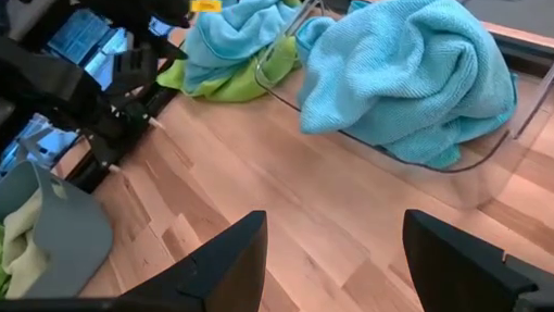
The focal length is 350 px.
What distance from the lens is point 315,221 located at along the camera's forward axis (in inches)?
14.88

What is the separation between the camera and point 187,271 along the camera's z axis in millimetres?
68

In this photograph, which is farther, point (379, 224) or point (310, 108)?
point (379, 224)

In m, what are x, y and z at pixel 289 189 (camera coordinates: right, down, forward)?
(0.016, 0.040, 0.417)

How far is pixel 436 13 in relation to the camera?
0.26m

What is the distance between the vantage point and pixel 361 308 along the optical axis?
310 mm

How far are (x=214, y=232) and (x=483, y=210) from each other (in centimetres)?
30.8

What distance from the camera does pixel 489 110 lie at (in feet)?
0.92

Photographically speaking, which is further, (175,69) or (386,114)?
(175,69)

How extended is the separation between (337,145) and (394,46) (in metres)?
0.15

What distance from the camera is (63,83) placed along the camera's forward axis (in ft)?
1.78

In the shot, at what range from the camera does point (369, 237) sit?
33.6 cm

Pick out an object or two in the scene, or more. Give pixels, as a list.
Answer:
- clear basket (518, 132)

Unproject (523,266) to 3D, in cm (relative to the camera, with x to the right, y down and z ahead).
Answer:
(4.8, 2.2, 6.4)

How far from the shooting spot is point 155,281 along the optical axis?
0.214 ft

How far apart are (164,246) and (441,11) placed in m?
0.43

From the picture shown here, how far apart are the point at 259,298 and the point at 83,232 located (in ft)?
1.63

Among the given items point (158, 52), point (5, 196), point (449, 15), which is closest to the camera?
point (449, 15)
